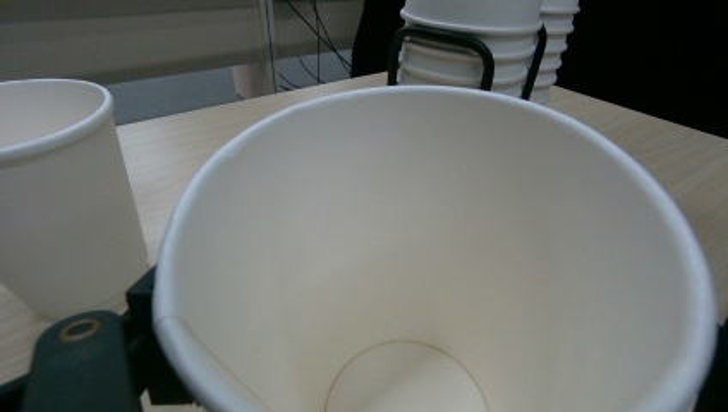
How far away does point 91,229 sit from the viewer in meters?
0.178

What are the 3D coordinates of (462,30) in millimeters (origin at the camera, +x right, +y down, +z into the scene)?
(56, -100, 210)

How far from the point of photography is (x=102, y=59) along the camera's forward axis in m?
1.419

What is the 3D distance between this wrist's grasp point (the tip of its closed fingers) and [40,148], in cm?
14.3

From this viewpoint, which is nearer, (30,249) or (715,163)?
(30,249)

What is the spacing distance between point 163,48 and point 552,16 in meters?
1.639

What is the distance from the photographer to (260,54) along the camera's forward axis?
171.6 centimetres

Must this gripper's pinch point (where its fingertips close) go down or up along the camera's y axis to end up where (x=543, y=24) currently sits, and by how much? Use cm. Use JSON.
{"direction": "up", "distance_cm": 13.1}

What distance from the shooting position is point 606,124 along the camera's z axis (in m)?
0.432

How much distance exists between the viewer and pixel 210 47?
159.4 cm

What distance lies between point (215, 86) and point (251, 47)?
0.483 m

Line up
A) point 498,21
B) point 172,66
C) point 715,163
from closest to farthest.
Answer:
1. point 498,21
2. point 715,163
3. point 172,66

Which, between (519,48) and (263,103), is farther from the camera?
(263,103)

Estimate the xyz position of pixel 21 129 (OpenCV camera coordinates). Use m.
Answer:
(-0.184, -0.041, 0.199)

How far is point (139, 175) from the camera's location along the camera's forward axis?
32.1 centimetres

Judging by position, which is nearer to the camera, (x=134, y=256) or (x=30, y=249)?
(x=30, y=249)

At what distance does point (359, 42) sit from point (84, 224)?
1581mm

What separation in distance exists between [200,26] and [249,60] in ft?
0.811

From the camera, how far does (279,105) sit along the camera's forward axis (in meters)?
0.459

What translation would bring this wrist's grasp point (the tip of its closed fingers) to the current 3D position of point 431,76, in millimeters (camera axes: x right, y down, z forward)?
(32, -88, 116)

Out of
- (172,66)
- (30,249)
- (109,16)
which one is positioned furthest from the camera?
(172,66)

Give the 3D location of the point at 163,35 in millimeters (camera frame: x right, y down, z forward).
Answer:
(-802, -686, 1481)

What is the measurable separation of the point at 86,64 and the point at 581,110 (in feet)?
5.505

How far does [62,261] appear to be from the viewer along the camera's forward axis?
17.6cm

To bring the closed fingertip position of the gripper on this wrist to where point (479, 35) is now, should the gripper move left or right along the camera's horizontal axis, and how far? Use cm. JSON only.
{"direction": "right", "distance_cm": 5.6}

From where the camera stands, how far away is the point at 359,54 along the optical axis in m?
1.614
